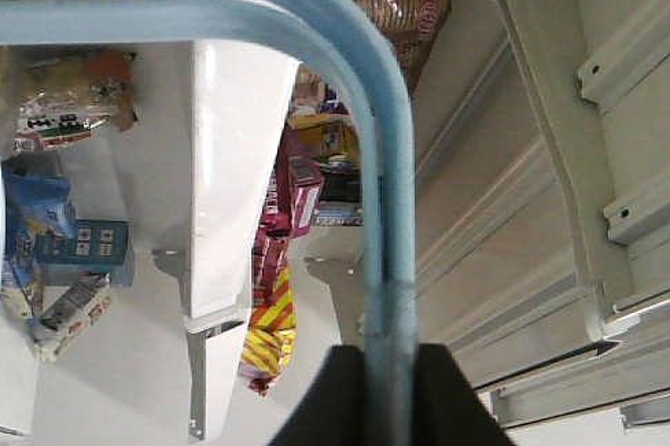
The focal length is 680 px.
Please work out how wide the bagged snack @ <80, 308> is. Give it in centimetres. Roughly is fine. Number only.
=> 7
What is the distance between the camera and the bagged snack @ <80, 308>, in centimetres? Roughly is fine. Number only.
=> 111
